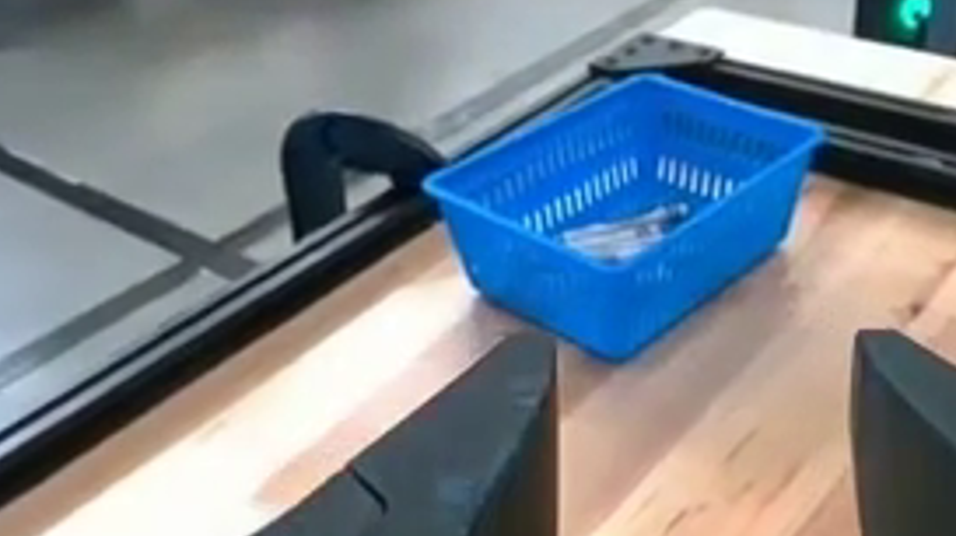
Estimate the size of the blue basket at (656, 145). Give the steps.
True size ≈ 16.8 cm
Opposite edges: (482, 289), (815, 126)
Apparent size = √((815 - 482)² + (289 - 126)²) = 371 px
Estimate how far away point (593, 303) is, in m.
0.451
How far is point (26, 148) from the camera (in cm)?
262.8
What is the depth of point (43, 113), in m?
2.802
